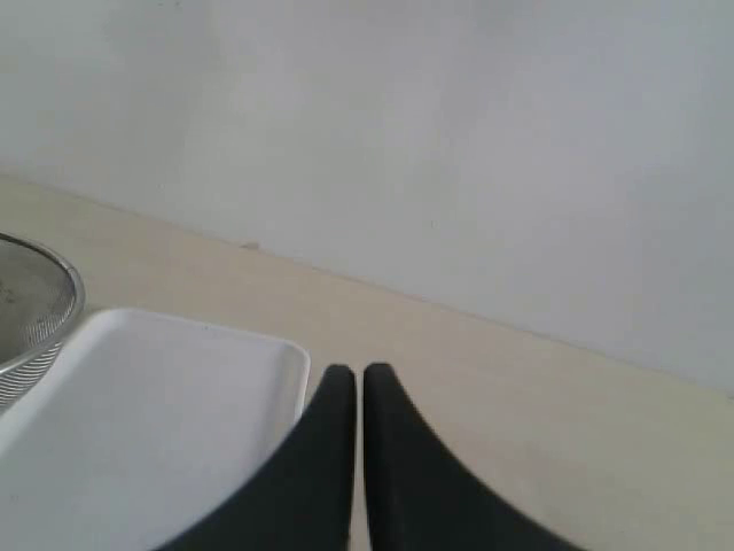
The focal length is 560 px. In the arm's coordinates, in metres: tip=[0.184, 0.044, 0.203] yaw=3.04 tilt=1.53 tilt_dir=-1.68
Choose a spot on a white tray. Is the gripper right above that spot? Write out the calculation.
White tray: at (139, 426)
Where the gripper would land: below the image
Gap right in the image ≈ -0.107 m
Gap up in the image ≈ 0.224 m
Image right, in the arm's axes = (cos(yaw), sin(yaw)) = (cos(3.04), sin(3.04)) = (-0.995, 0.101)
Image up, in the arm's axes = (-sin(yaw), cos(yaw)) = (-0.101, -0.995)
Move = gap right × image right + gap up × image up = -0.107 × (-0.995, 0.101) + 0.224 × (-0.101, -0.995) = (0.084, -0.234) m
Target = tip + move = (0.184, 0.044) + (0.084, -0.234) = (0.268, -0.190) m
Distance to move = √(0.084² + (-0.234)²) = 0.249 m
Lined up (within 0.02 m)? 0.249 ≥ 0.02, so no
